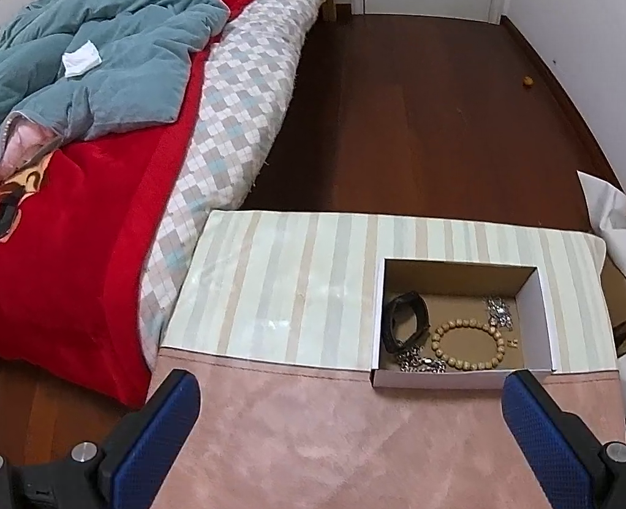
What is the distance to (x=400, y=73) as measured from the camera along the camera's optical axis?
4.964ft

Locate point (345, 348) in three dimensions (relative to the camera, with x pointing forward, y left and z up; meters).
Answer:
(0.408, -0.035, -0.104)

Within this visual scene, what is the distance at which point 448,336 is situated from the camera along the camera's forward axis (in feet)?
1.307

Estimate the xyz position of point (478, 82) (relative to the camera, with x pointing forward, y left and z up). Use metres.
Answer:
(1.449, -0.729, 0.786)

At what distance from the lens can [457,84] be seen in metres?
1.440

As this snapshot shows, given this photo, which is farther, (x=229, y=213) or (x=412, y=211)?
(x=412, y=211)

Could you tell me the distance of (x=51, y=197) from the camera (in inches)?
21.07

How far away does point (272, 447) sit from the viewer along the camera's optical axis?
35.4 cm

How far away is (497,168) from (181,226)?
1.056m

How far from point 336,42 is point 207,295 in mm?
1749

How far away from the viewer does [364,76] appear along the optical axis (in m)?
1.517

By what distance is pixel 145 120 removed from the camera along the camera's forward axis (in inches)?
23.41

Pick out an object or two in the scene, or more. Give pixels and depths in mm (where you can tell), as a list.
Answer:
- wooden bead bracelet (467, 343)
- silver chain (420, 364)
- tabletop (346, 461): 339 mm
- black band (406, 318)
- open cardboard box (463, 381): 334 mm

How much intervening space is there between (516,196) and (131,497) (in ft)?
4.059

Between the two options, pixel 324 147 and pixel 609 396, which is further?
pixel 324 147

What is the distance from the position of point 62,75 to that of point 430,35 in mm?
1803

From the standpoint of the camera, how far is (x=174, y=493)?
329mm

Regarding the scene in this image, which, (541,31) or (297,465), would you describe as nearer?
(297,465)
